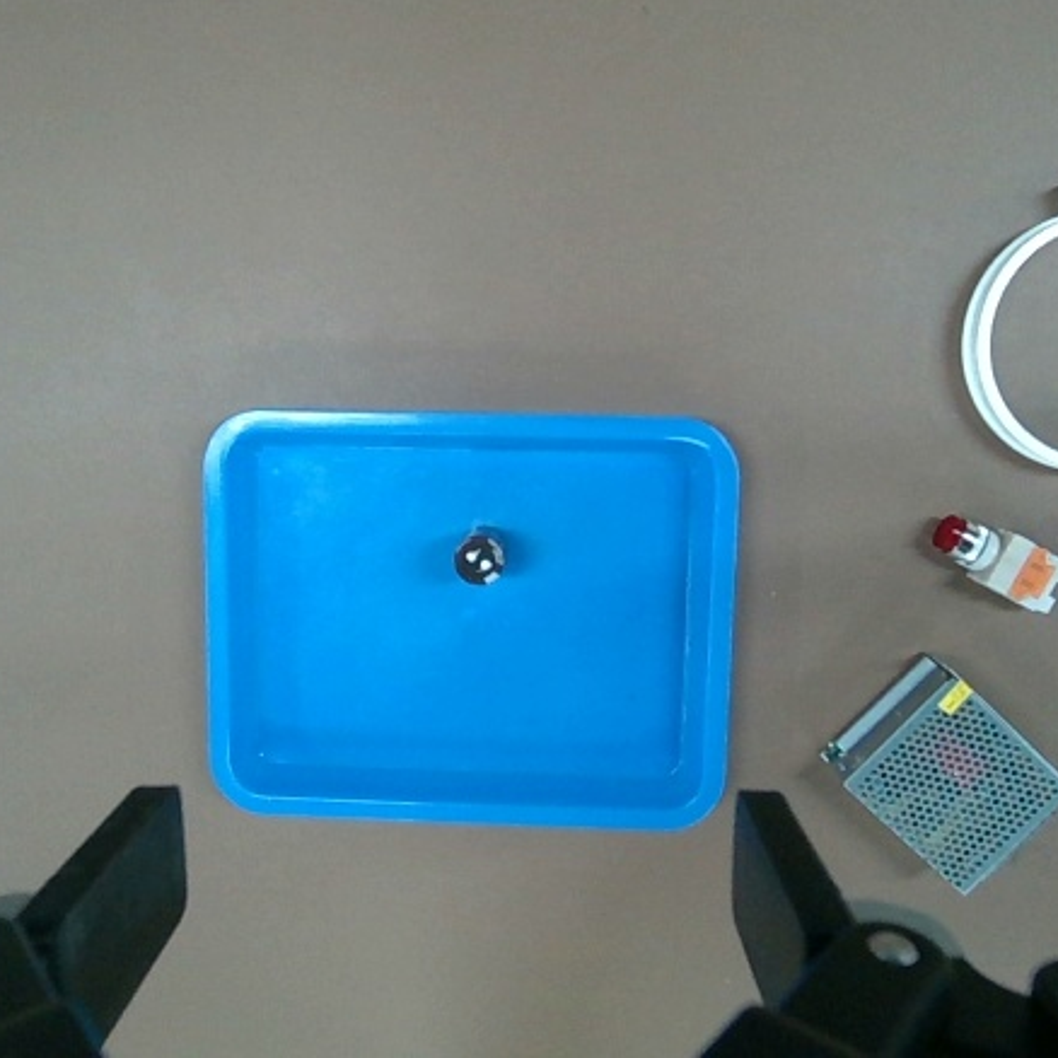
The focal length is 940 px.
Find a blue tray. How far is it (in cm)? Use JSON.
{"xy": [554, 694], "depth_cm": 61.7}
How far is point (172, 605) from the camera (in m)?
0.62
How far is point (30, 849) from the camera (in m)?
0.64
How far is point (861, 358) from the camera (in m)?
0.59
